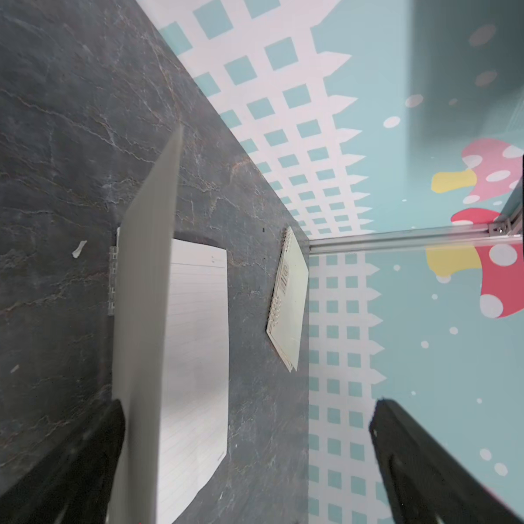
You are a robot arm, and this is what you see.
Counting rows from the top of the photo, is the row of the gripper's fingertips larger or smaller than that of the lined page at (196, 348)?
Larger
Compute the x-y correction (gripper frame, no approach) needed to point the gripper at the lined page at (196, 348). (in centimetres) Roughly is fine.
Left 5 cm, down 12 cm
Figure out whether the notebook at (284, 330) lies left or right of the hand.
Right
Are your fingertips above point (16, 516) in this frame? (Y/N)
Y
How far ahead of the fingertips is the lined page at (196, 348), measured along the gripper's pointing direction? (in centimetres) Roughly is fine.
16 cm
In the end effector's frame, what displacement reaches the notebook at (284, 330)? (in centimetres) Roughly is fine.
Right 7 cm, down 25 cm, forward 33 cm
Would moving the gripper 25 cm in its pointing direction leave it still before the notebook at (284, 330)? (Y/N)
Y
